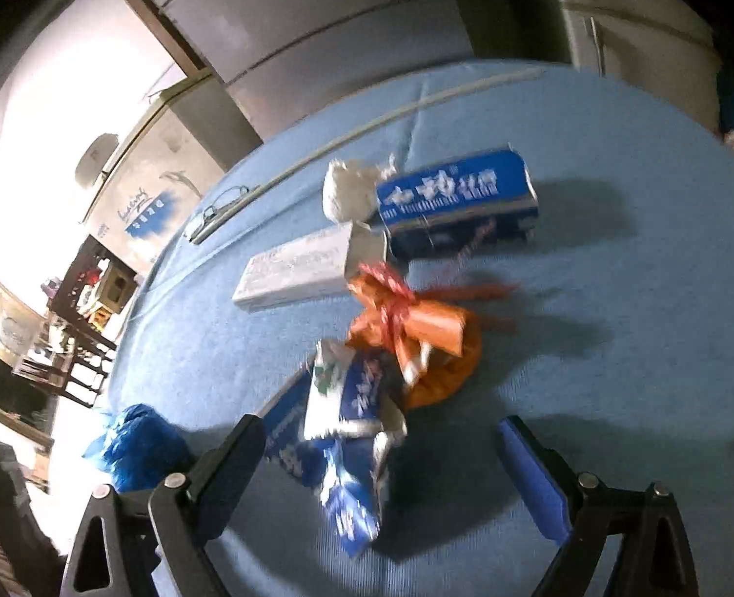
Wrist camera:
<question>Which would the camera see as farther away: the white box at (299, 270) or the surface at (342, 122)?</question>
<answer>surface at (342, 122)</answer>
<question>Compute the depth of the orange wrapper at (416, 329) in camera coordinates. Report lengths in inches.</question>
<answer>5.0</answer>
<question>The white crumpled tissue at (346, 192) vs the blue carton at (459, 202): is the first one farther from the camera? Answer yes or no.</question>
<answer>yes</answer>
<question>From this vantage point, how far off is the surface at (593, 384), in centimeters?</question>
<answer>9.9</answer>
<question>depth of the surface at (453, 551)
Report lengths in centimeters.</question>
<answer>8.5</answer>
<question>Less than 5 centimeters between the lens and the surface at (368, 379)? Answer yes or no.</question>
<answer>no</answer>
